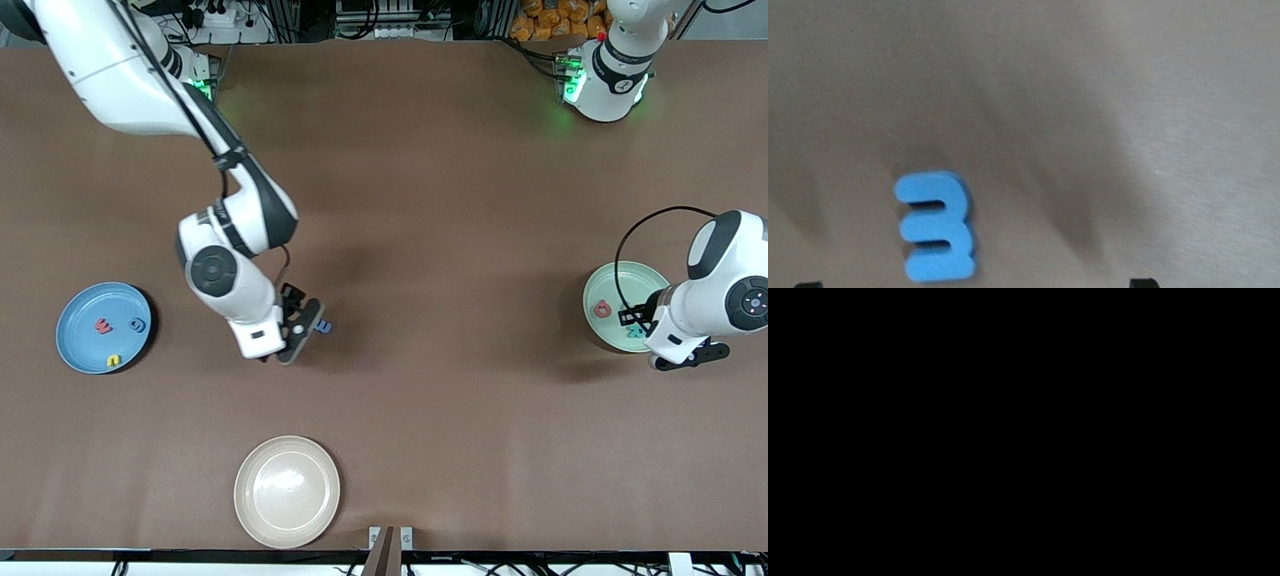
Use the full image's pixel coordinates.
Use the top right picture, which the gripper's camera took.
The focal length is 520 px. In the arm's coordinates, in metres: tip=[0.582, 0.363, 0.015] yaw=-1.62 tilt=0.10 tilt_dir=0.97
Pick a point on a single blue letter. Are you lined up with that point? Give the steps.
Single blue letter: pixel (938, 226)
Spot straight below the gripper: (985, 265)
Error right in the picture: about -0.015 m
Error up in the picture: about 0.016 m
Picture right, in the arm's axes = (cos(yaw), sin(yaw)) = (cos(-1.62), sin(-1.62)) = (-0.049, -0.999)
Picture up, in the arm's axes = (-sin(yaw), cos(yaw)) = (0.999, -0.049)
Move = error right * picture right + error up * picture up = -0.015 * (-0.049, -0.999) + 0.016 * (0.999, -0.049) = (0.017, 0.014) m
Goal = tip + move = (0.582, 0.363) + (0.017, 0.014) = (0.599, 0.377) m
Distance to move = sqrt(0.017^2 + 0.014^2) = 0.022 m
Lined up (within 0.02 m)? 0.022 >= 0.02, so no
